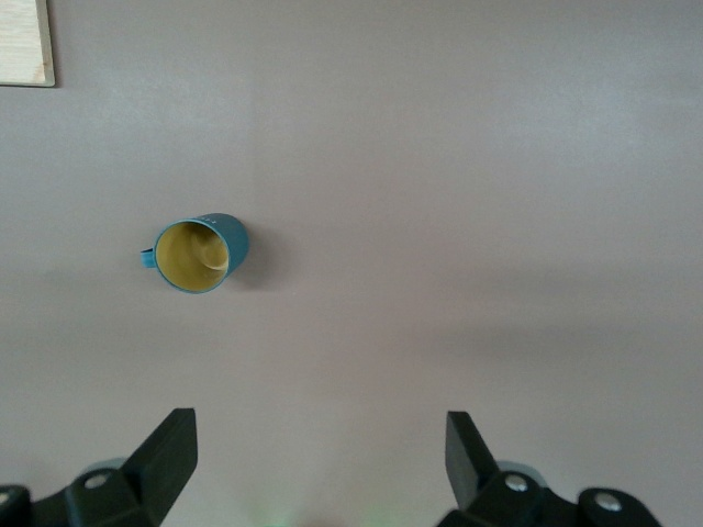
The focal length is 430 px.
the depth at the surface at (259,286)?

It's roughly 56.1 centimeters from the lens.

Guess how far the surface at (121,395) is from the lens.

The camera is 59.6 centimeters from the surface at (121,395).

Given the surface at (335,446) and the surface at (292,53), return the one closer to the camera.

The nearer one is the surface at (292,53).

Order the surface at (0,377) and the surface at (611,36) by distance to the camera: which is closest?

the surface at (611,36)

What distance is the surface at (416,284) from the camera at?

The surface at (416,284) sits about 55.8 centimeters away.

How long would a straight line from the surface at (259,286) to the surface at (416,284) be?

That's roughly 20.6 centimeters.

